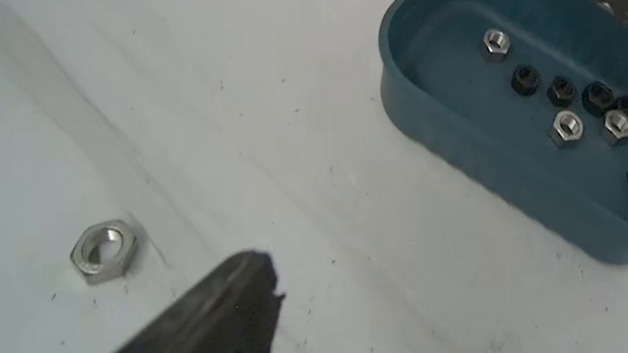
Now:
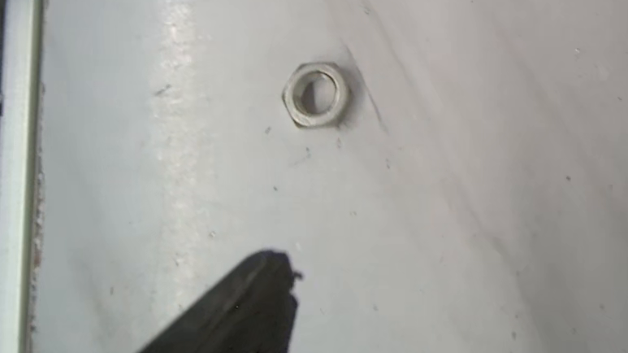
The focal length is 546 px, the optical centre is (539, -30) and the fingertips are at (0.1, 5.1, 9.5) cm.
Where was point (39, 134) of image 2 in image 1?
out of view
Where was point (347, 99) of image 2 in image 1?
[132, 249]
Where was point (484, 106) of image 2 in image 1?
[257, 227]
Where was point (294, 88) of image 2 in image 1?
[82, 246]
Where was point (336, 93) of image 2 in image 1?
[122, 245]
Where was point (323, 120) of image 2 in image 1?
[109, 269]
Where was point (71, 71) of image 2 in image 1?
out of view
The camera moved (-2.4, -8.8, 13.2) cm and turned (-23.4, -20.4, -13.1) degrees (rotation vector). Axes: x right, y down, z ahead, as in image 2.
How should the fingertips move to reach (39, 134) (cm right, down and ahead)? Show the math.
Match in image 1: out of view, so can't triangulate
Depth by eye ~ 20.8 cm
Right of the camera ~ -19.1 cm
Down from the camera ~ 5.8 cm
From the fingertips = (right, down, depth) - fingertips = (-19.1, 5.8, 20.8) - (0.1, 5.1, 9.5) = (-19.2, 0.7, 11.3) cm
Between the fingers? no
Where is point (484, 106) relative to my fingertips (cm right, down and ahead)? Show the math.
Match in image 1: (257, 227)
Lens distortion: small, but non-square pixels can throw off triangulation
Depth by eye ~ 24.2 cm
Right of the camera ~ -2.4 cm
Down from the camera ~ 5.6 cm
From the fingertips = (right, down, depth) - fingertips = (-2.4, 5.6, 24.2) - (0.1, 5.1, 9.5) = (-2.5, 0.5, 14.7) cm
Between the fingers? no
